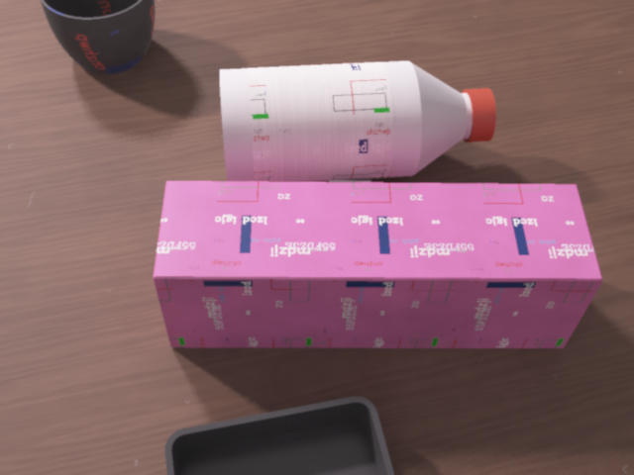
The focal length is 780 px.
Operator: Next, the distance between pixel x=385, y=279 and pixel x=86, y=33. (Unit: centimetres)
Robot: approx. 25.2 centimetres
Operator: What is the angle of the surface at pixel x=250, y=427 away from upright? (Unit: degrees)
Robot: approx. 1 deg
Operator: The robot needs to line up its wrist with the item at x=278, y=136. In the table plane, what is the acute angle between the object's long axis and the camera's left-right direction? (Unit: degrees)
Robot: approx. 6 deg
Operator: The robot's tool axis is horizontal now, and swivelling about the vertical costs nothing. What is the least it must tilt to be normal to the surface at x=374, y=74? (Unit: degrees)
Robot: approx. 84 deg
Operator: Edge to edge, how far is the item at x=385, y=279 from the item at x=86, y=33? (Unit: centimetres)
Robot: approx. 14.5 centimetres
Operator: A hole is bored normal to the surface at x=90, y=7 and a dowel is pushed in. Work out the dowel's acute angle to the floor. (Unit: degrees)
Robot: approx. 17 deg
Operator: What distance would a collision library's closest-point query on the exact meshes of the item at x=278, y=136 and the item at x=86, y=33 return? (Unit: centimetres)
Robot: approx. 7.4 centimetres
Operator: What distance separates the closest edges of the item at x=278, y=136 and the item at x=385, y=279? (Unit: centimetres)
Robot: approx. 3.3 centimetres
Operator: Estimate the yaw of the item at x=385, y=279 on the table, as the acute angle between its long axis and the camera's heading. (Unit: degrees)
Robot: approx. 87 deg
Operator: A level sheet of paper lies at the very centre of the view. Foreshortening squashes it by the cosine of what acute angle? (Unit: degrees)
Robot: approx. 36 deg
